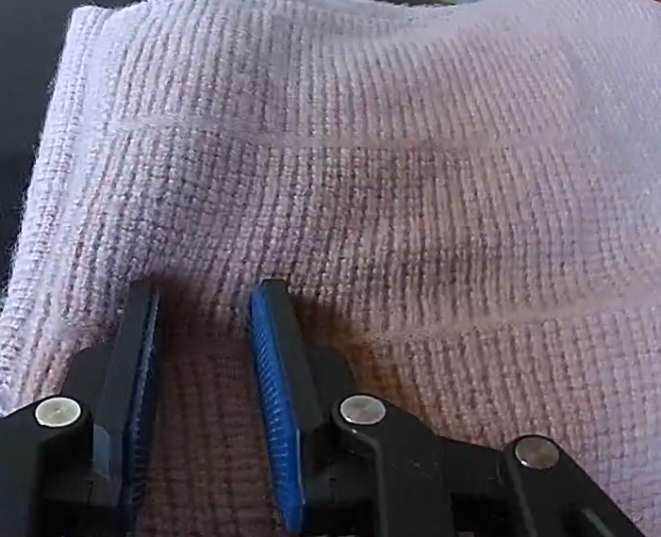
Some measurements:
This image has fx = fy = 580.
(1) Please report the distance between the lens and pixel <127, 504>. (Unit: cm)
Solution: 6.9 cm.
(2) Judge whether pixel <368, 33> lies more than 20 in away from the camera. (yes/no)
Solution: No.
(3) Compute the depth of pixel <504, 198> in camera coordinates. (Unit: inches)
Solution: 5.7 in.
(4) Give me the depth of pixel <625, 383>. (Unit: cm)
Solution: 12.2 cm.
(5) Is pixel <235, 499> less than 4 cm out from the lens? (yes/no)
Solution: No.
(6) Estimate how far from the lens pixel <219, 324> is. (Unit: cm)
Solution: 11.9 cm.
